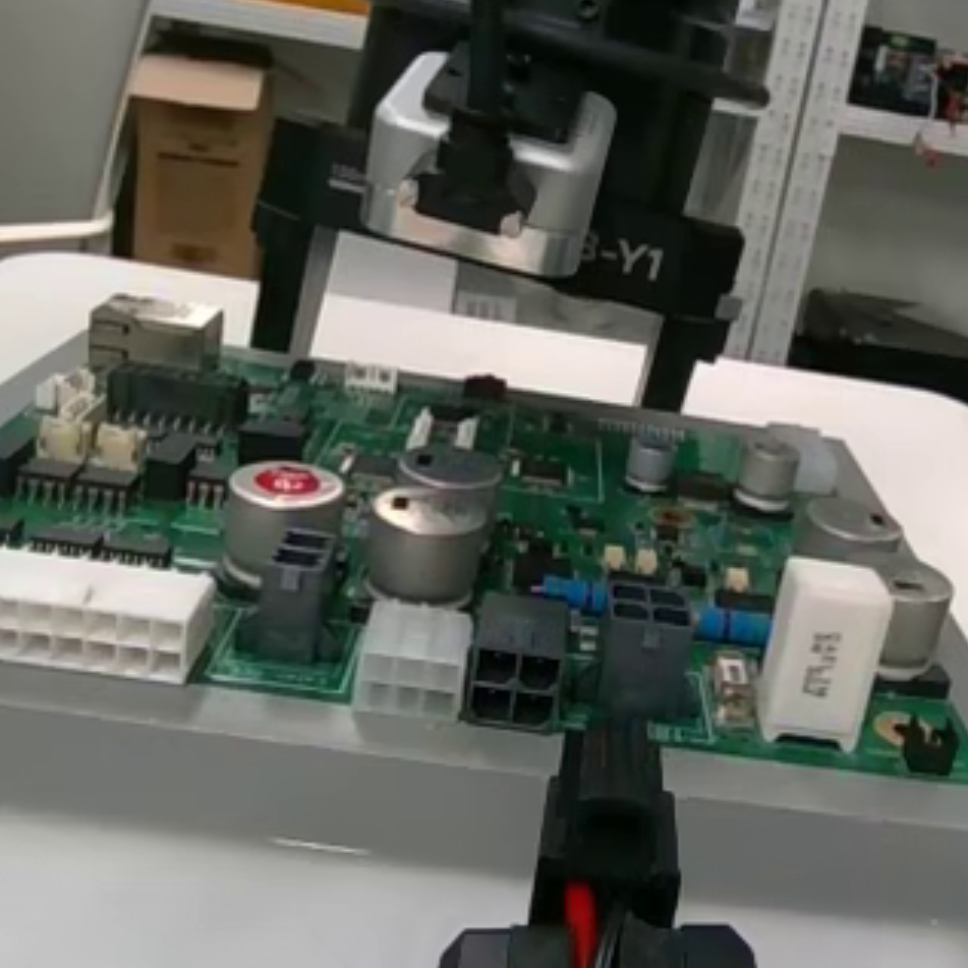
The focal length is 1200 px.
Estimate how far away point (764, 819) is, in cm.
15.6
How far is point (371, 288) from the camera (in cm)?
249.1
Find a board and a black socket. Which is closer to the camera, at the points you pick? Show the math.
Board: at (456, 523), depth: about 18.7 cm
Black socket: at (508, 670), depth: about 16.4 cm
Depths: 16.4 < 18.7
Closer to the camera: black socket
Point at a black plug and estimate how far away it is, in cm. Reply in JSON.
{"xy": [612, 826], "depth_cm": 11.4}
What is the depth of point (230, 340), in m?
0.72
